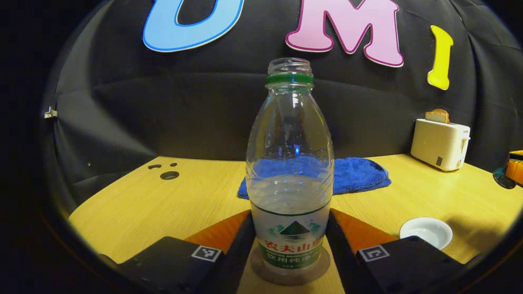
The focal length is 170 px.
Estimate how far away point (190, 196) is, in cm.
28.0
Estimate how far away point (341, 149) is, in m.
0.459
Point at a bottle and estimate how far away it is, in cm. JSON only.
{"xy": [289, 148], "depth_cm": 9.3}
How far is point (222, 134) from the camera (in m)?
0.414
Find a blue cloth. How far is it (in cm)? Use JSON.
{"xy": [360, 174], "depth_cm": 34.5}
